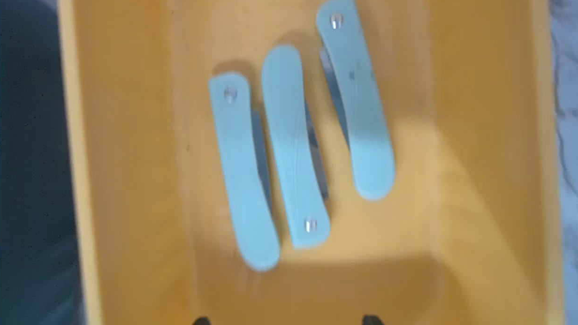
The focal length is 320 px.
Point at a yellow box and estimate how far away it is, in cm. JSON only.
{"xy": [117, 119], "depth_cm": 12.8}
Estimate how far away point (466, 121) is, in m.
0.144
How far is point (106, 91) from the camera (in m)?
0.123
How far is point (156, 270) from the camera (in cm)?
14.6
